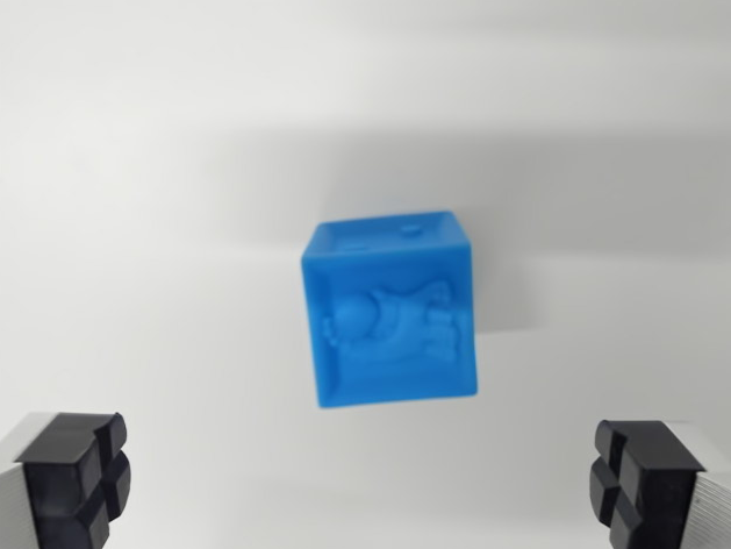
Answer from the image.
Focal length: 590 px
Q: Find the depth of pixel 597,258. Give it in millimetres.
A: 236 millimetres
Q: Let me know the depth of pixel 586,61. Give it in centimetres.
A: 21.6 centimetres
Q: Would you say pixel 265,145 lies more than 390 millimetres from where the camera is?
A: nope
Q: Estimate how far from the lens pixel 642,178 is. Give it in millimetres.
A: 227 millimetres
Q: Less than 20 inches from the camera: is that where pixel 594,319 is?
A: yep
